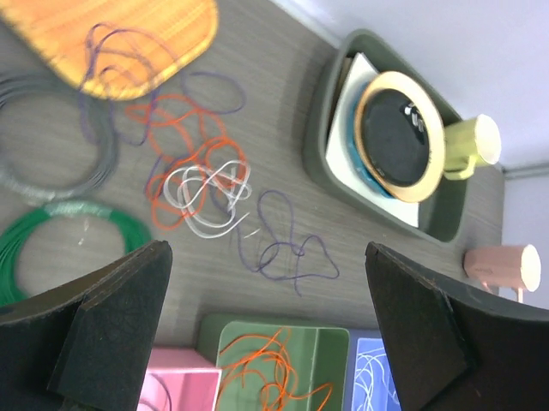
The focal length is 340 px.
Input: How far is the gray coil from the end effector fingertips?
Output: Around 30.0 cm, I'd say.
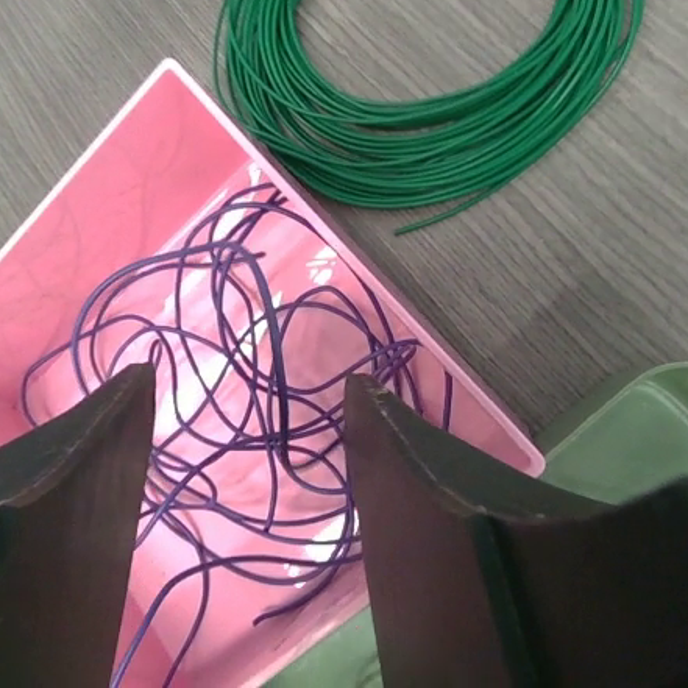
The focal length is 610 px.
Input: How far is the green tray near [663, 423] from the end effector fingertips?
Output: Around 12.1 cm, I'd say.
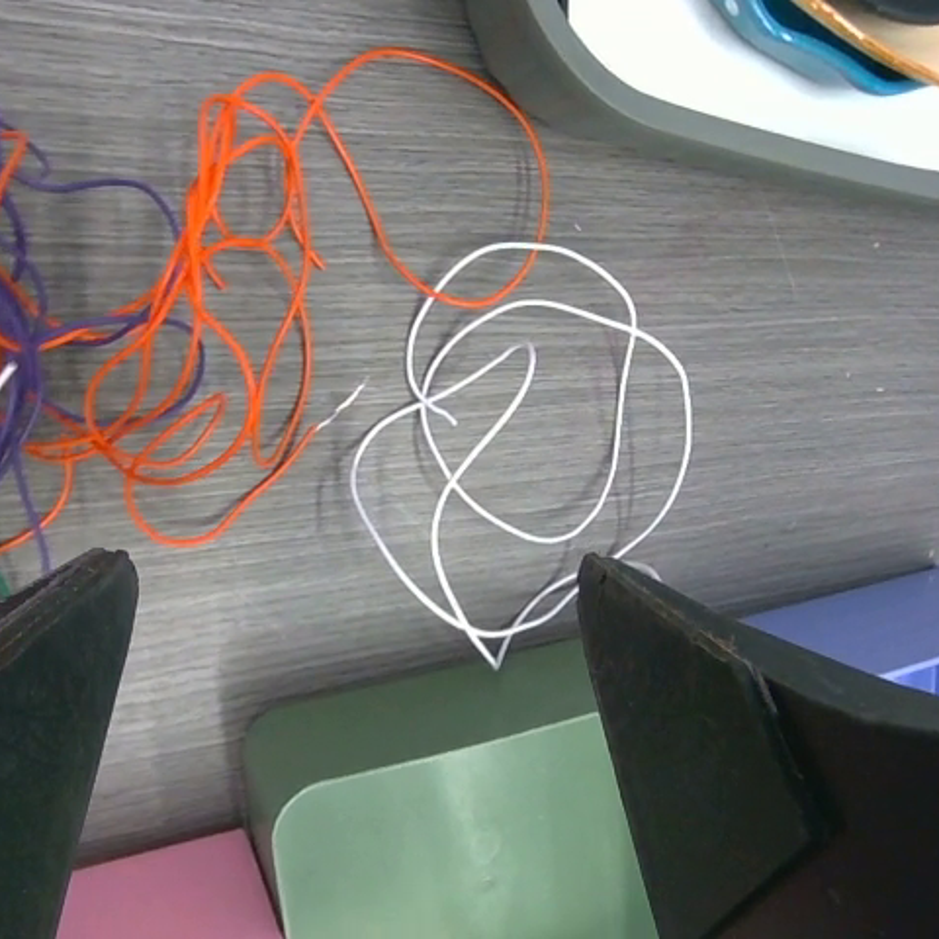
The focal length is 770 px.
Input: How far is the pink tray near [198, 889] from the end effector fingertips?
Output: Around 14.9 cm, I'd say.
